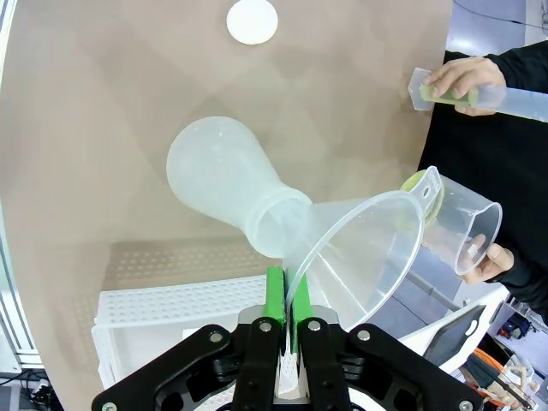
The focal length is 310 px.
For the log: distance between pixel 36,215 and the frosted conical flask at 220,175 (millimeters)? 214
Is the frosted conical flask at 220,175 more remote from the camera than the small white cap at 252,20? no
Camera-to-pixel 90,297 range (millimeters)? 318
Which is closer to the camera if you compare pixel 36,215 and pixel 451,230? pixel 36,215
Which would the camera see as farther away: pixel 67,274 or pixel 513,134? pixel 513,134
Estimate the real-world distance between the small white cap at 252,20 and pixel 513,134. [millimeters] 419
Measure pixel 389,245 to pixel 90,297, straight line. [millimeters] 338
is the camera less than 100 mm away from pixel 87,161 no
